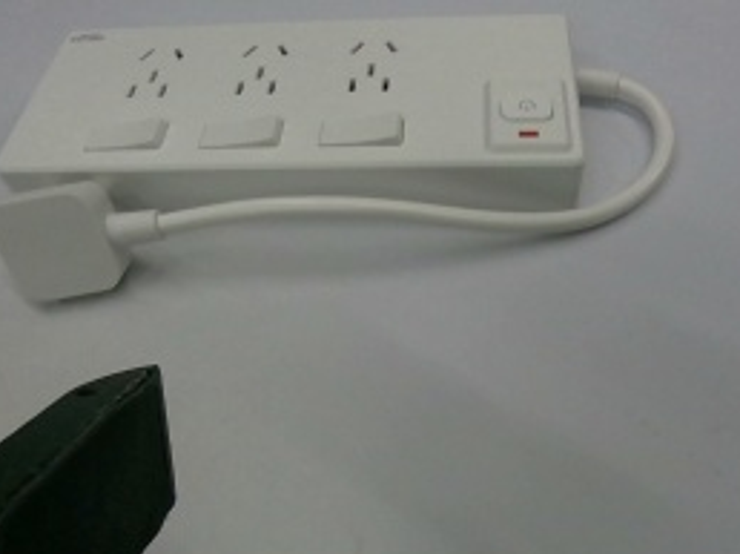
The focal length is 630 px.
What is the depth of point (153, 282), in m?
0.226
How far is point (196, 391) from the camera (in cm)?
20.1
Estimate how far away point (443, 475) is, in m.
0.181
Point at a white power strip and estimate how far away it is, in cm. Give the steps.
Location: (402, 119)
Edge pixels: (0, 174), (642, 90)
Size in the image = sqrt((642 - 0)^2 + (174 - 90)^2) = 647 px
Physical size: about 24.6 cm
Depth = focal length * physical size / size in the image = 630 * 24.6 / 647 = 24.0 cm
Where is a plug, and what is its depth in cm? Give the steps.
Location: (67, 262)
Edge pixels: (42, 190), (74, 294)
Size in the image = sqrt((74 - 42)^2 + (294 - 190)^2) = 109 px
Physical size: about 3.6 cm
Depth = focal length * physical size / size in the image = 630 * 3.6 / 109 = 20.8 cm
